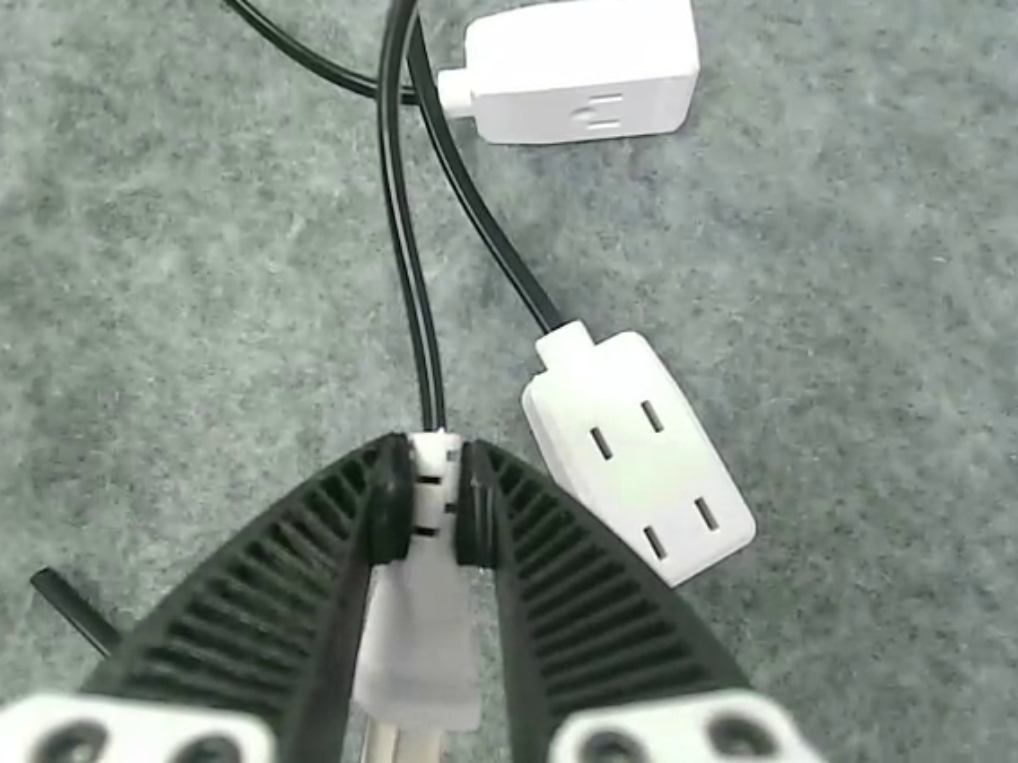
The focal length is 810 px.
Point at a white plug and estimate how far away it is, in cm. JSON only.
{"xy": [623, 440], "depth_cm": 16.7}
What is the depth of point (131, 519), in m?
0.175
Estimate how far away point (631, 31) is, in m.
0.173
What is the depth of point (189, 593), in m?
0.093
